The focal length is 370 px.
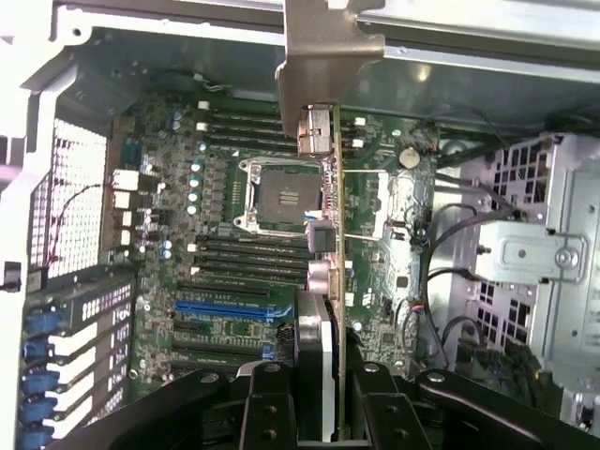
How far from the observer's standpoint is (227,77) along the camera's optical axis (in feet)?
1.007

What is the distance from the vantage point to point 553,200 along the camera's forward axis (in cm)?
28.9

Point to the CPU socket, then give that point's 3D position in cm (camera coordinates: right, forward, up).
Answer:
(281,192), at (-1.7, 36.0, 3.6)

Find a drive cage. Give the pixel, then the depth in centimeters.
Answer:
(533, 253), 28.9 centimeters

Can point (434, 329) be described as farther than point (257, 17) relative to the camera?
Yes

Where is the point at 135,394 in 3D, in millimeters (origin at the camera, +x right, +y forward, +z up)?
(-165, 369, -166)

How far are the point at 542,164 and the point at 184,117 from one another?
1.051ft

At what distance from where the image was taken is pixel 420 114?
0.352 m

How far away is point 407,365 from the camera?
0.371m

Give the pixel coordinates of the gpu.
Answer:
(324, 56)

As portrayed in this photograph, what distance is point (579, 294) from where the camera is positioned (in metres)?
0.292

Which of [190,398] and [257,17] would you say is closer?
[190,398]

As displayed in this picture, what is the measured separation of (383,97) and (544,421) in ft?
0.920

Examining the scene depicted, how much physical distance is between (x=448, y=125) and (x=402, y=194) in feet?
0.279

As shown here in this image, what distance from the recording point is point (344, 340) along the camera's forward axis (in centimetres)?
11.5

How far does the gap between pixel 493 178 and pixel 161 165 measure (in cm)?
33.2

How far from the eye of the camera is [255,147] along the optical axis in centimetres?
35.7

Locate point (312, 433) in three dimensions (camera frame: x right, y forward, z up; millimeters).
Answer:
(4, 113, -63)

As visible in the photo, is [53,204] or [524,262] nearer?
[53,204]

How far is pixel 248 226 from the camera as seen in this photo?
36.0cm
